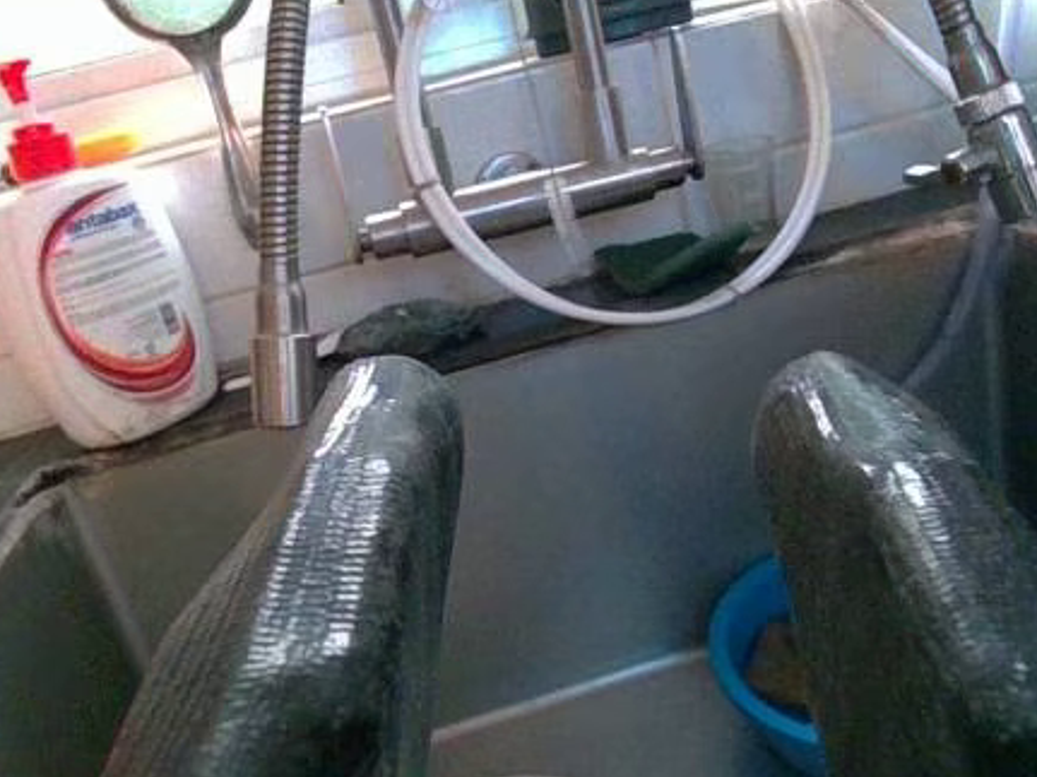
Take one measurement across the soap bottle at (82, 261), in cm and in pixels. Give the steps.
True span ≈ 18.5 cm
Edge pixels: (11, 64), (146, 435)
Span in the image = √((146 − 11)² + (435 − 64)²) = 395 px
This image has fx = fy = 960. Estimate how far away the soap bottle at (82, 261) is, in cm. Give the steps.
Depth = focal length × true span ÷ span in the image = 960 × 18.5 ÷ 395 = 45.0 cm
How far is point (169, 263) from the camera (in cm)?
48.4
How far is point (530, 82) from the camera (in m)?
0.518
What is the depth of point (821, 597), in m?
0.083
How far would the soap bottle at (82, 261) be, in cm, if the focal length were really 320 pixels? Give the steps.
Depth = focal length × true span ÷ span in the image = 320 × 18.5 ÷ 395 = 15.0 cm
